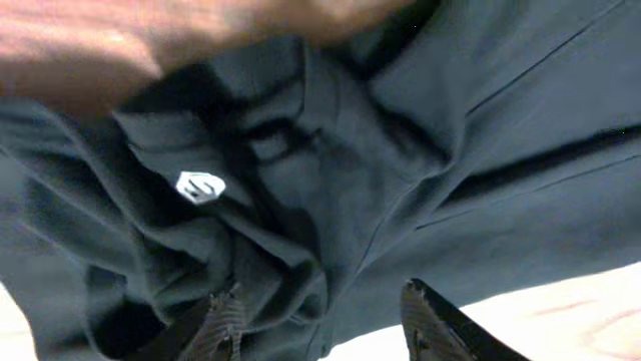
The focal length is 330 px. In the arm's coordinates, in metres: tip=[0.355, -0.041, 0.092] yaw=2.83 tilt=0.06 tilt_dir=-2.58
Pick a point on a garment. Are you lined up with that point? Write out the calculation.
Garment: pixel (437, 166)
Where the gripper would land: (315, 181)
Offset right in the picture ~ 0.061 m
Offset up in the picture ~ 0.011 m
Picture right, in the arm's axes = (cos(yaw), sin(yaw)) = (cos(2.83), sin(2.83)) = (-0.952, 0.307)
Picture up, in the arm's axes = (-sin(yaw), cos(yaw)) = (-0.307, -0.952)
Move = offset right * picture right + offset up * picture up = 0.061 * (-0.952, 0.307) + 0.011 * (-0.307, -0.952) = (-0.061, 0.008) m
New position = tip + move = (0.355, -0.041) + (-0.061, 0.008) = (0.294, -0.033) m
Distance to move = sqrt((-0.061)**2 + 0.008**2) = 0.062 m
Lined up (within 0.02 m)? 0.062 >= 0.02, so no
